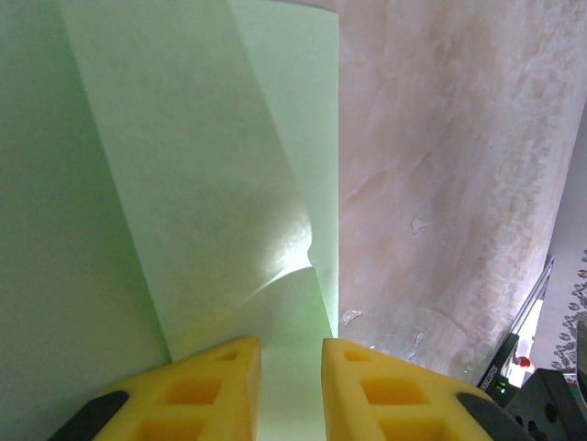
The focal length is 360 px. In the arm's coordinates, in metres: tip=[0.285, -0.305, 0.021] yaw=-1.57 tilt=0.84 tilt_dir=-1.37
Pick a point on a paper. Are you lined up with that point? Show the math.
Paper: pixel (213, 96)
Going straight down, the gripper lands at: (271, 344)
Error right in the image: about -0.015 m
Error up in the image: about 0.064 m
Image right, in the arm's axes = (cos(yaw), sin(yaw)) = (cos(-1.57), sin(-1.57)) = (0.001, -1.000)
Image up, in the arm's axes = (-sin(yaw), cos(yaw)) = (1.000, 0.001)
Move = error right * image right + error up * image up = -0.015 * (0.001, -1.000) + 0.064 * (1.000, 0.001) = (0.064, 0.015) m
New position = tip + move = (0.285, -0.305) + (0.064, 0.015) = (0.349, -0.290) m
Length of the move = sqrt(0.064^2 + 0.015^2) = 0.066 m
Lined up (within 0.02 m)? 0.066 >= 0.02, so no
